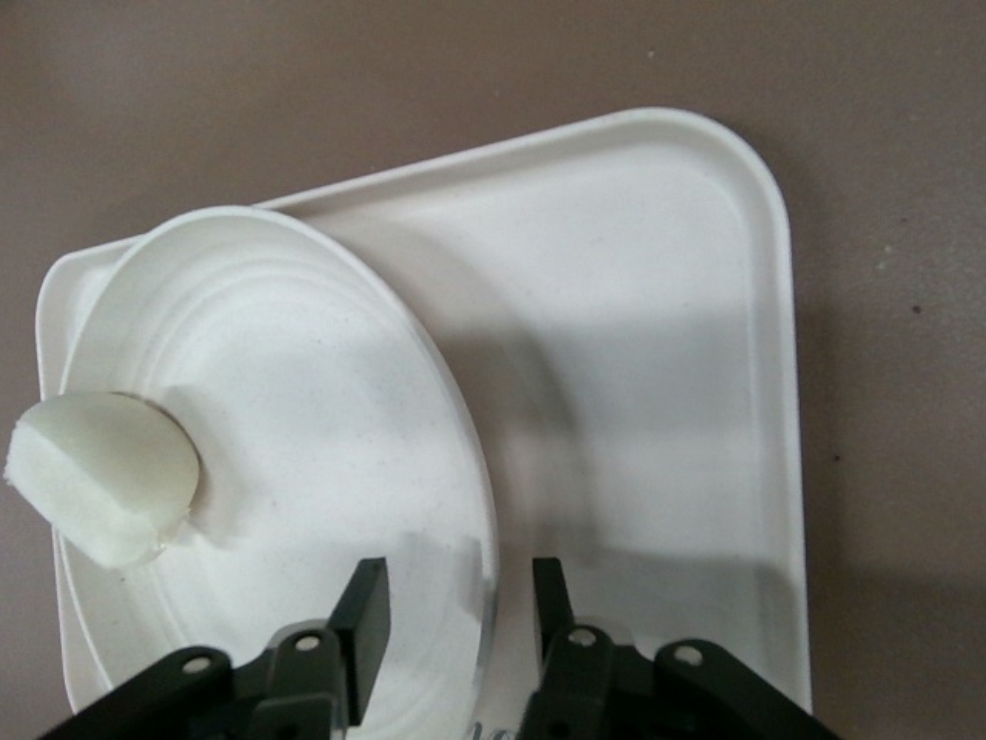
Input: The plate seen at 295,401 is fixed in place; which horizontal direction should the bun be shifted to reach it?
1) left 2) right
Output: 2
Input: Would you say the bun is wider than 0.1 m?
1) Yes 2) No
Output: 2
